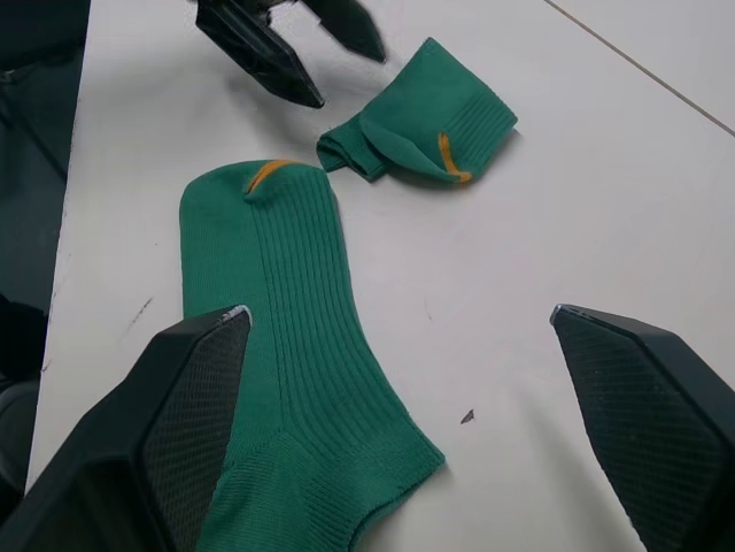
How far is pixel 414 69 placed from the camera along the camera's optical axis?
0.805 ft

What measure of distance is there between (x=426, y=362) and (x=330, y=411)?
4.3 centimetres

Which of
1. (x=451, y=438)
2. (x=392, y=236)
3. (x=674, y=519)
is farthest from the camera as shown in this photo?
(x=392, y=236)

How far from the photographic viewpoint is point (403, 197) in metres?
0.234

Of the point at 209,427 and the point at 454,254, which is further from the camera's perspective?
the point at 454,254

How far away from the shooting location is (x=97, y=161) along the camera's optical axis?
0.271 meters

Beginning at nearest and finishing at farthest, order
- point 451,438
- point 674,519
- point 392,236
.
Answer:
point 674,519 < point 451,438 < point 392,236

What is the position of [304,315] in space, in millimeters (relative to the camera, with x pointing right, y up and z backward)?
(-26, -18, -192)

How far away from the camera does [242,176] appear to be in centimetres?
23.3

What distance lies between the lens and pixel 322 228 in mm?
212

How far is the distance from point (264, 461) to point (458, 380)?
0.077 metres

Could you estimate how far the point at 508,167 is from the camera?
245mm

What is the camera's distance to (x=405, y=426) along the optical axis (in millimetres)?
159

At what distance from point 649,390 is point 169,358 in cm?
7.5

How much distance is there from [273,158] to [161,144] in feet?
0.262

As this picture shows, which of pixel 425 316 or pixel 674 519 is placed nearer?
pixel 674 519

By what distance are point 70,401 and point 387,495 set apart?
133mm

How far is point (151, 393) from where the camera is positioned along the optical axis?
0.063m

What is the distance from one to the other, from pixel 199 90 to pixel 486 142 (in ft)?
0.663

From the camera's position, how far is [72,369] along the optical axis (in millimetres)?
188

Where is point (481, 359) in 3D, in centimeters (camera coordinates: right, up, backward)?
(4.6, -3.4, -17.9)

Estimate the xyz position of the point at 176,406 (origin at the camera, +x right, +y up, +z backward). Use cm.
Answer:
(-2.8, -1.9, -6.5)

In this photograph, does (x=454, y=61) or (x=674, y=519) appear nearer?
(x=674, y=519)
